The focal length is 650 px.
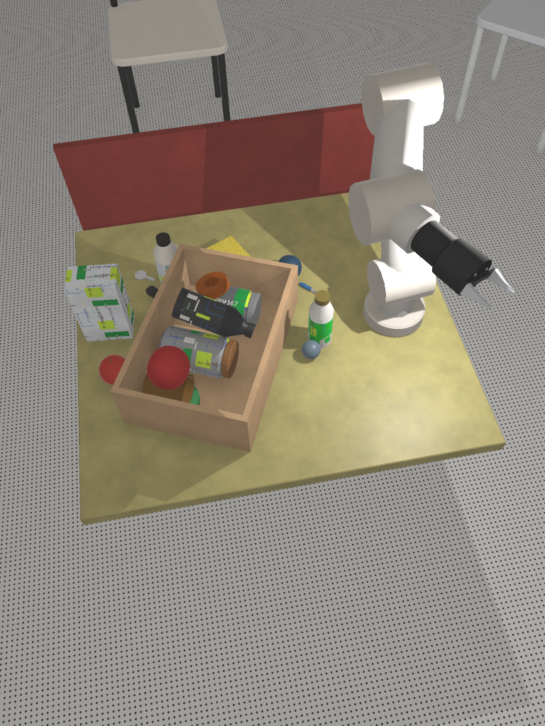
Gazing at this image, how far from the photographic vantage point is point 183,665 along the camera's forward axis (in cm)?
166.2

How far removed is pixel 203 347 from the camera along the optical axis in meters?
1.268

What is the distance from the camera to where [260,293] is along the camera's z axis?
1.426 m

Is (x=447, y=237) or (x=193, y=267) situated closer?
(x=447, y=237)

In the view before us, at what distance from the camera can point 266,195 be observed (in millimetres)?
1766

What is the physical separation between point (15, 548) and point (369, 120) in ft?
4.903

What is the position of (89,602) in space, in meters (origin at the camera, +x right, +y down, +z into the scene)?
(-0.498, 0.652, 1.753)

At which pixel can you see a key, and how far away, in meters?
(142,276), 1.485 meters

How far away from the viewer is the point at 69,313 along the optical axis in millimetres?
2317

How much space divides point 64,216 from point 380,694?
2047 millimetres

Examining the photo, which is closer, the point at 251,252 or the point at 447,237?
the point at 447,237

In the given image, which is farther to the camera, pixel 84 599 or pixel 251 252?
pixel 84 599

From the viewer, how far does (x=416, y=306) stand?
137.8 centimetres

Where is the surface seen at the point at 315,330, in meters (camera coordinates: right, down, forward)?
(0.087, -0.067, 1.316)

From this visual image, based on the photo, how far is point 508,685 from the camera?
63.74 inches

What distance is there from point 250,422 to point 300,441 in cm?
13.3

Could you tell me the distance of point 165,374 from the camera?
45.97 inches

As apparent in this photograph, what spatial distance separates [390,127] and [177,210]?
84.2 centimetres

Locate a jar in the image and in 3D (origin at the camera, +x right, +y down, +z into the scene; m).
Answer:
(204, 351), at (-0.134, -0.023, 1.266)
